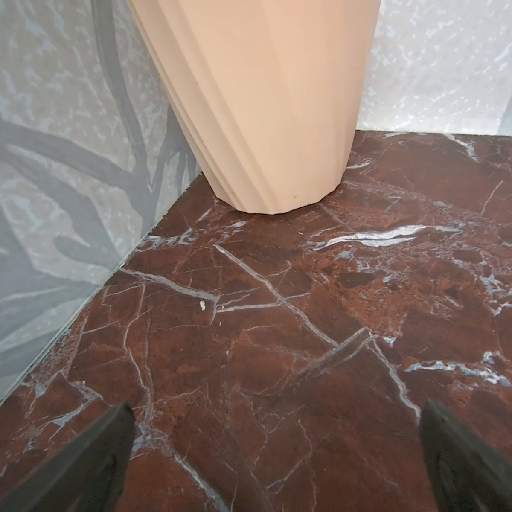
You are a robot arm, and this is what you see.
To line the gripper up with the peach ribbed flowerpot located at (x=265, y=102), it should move 6 mm to the left and 86 mm up.
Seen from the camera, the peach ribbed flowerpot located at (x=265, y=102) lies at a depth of 195 mm.
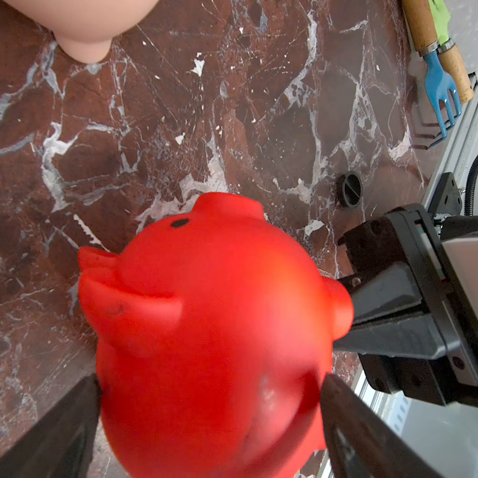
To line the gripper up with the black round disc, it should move 142 mm to the right and 8 mm up.
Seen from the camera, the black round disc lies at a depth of 267 mm.
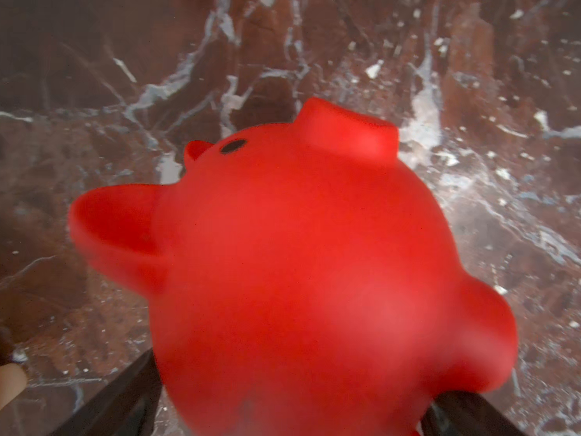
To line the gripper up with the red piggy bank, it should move 5 mm to the right and 55 mm up.
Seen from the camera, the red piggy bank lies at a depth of 54 mm.
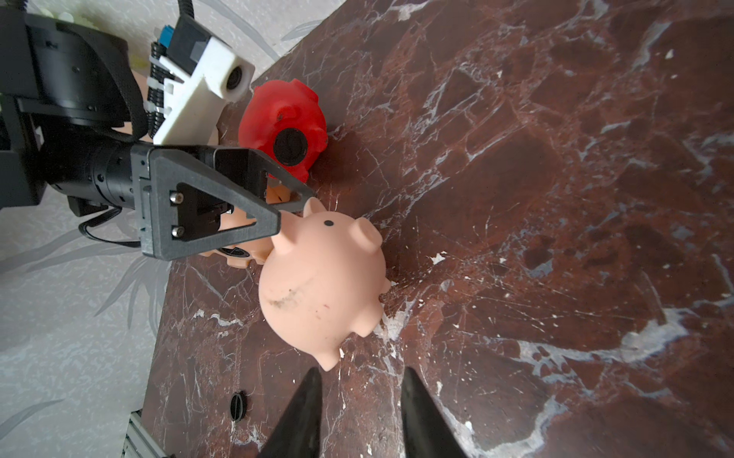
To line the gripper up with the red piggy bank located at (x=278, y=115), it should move 92 mm to the left and 67 mm up.
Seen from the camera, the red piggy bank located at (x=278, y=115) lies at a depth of 288 mm.
